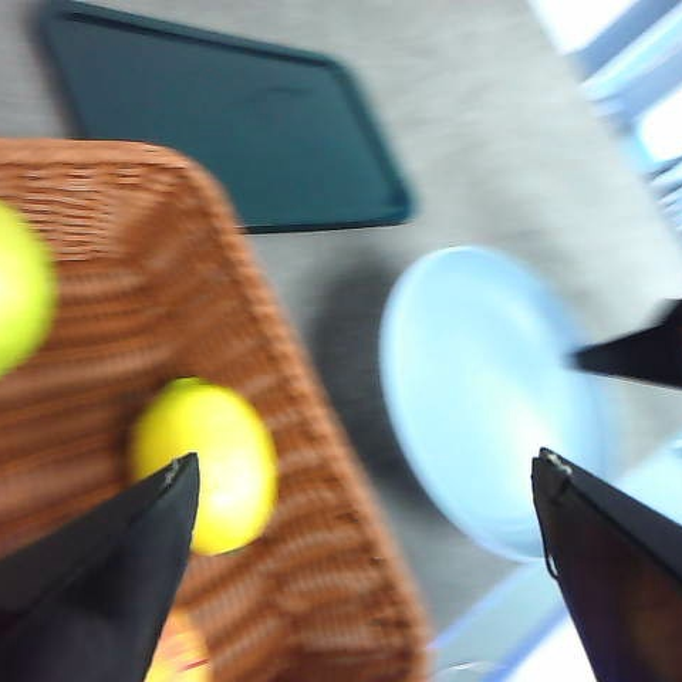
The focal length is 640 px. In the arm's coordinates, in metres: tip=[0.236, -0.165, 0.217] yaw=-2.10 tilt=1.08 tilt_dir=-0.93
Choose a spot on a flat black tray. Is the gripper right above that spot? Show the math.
Flat black tray: at (223, 128)
Spot straight below the gripper: (86, 629)
Gap right in the image ~ 0.017 m
Gap up in the image ~ 0.327 m
Image right, in the arm's axes = (cos(yaw), sin(yaw)) = (cos(-2.10), sin(-2.10)) = (-0.505, -0.863)
Image up, in the arm's axes = (-sin(yaw), cos(yaw)) = (0.863, -0.505)
Move = gap right * image right + gap up * image up = 0.017 * (-0.505, -0.863) + 0.327 * (0.863, -0.505) = (0.274, -0.180) m
Target = tip + move = (0.236, -0.165) + (0.274, -0.180) = (0.510, -0.345) m
Length of the move = sqrt(0.274**2 + (-0.180)**2) = 0.328 m
Lined up (within 0.02 m)? 0.328 >= 0.02, so no
